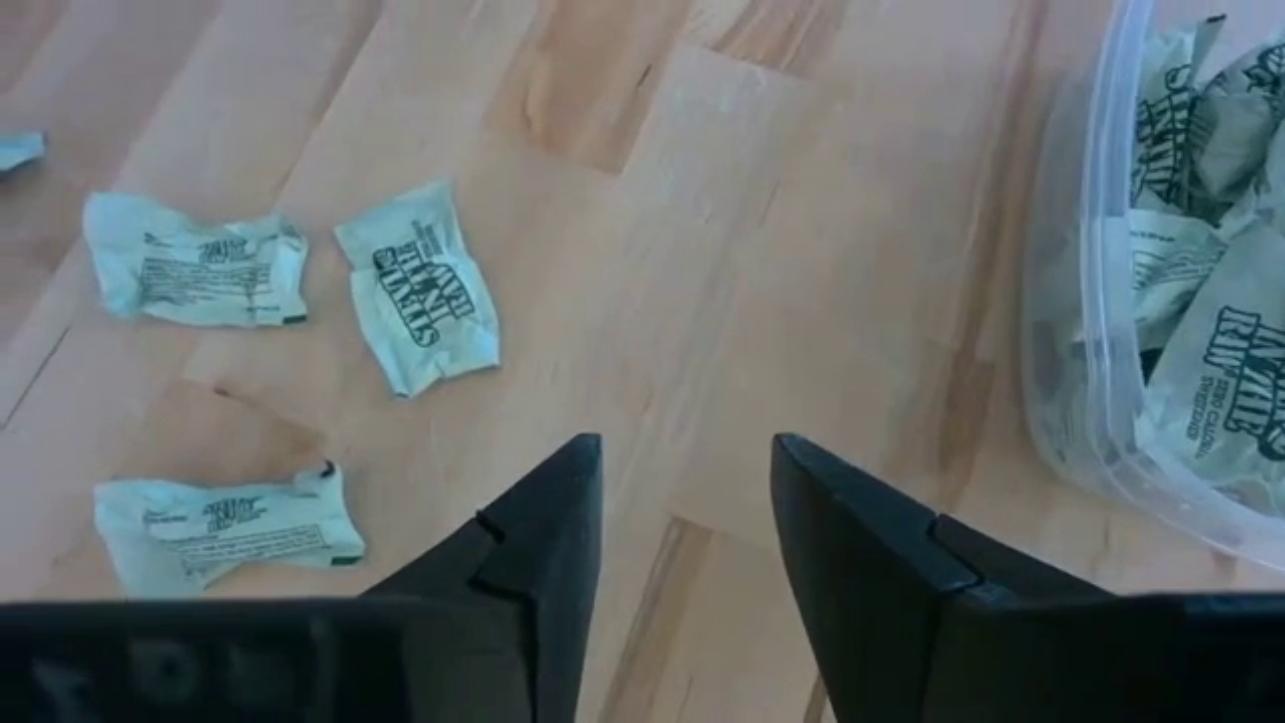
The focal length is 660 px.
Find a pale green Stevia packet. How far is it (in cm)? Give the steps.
Position in the image: (181, 531)
Endpoints: (105, 542), (351, 520)
Apparent size = √((351 − 105)² + (542 − 520)²) = 247 px
Real size ≈ 5.4 cm
Distance from the camera = focal length × real size ÷ apparent size = 660 × 5.4 ÷ 247 = 14.4 cm
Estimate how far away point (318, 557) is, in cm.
15.0
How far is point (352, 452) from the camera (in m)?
0.161
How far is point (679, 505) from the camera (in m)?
0.158
